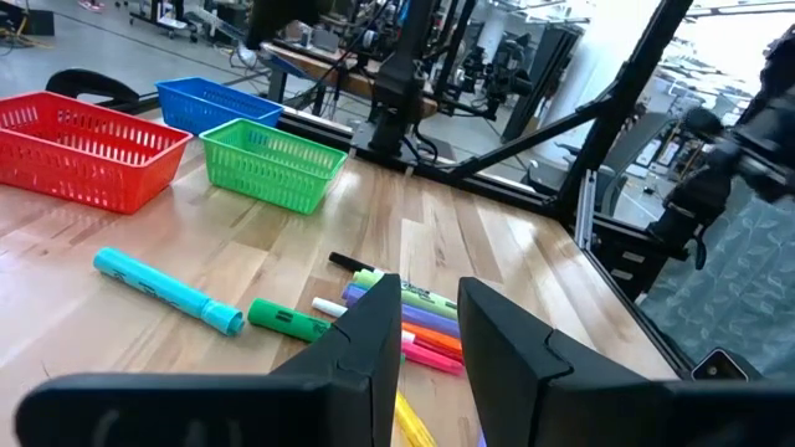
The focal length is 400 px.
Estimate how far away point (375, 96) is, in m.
0.700
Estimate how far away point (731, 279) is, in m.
2.155
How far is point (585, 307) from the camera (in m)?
0.511
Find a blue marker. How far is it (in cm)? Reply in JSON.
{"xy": [114, 262], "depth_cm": 30.0}
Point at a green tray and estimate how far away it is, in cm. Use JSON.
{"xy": [268, 165], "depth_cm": 45.4}
